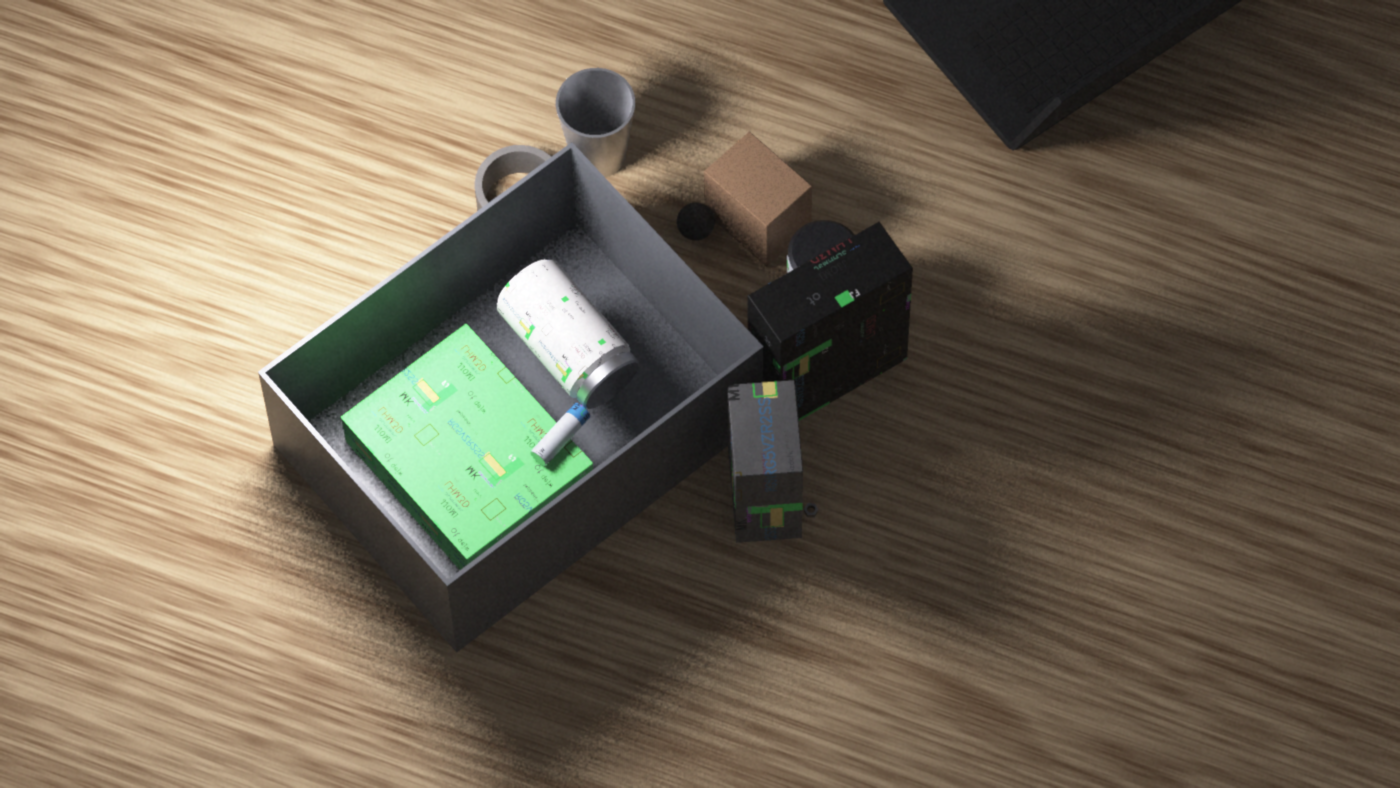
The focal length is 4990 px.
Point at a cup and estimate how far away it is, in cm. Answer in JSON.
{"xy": [597, 116], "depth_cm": 521.3}
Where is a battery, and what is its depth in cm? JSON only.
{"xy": [560, 434], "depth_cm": 500.0}
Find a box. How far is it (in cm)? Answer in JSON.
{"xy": [835, 319], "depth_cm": 493.0}
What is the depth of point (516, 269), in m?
5.168
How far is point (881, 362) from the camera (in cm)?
509.0
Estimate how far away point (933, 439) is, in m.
5.083
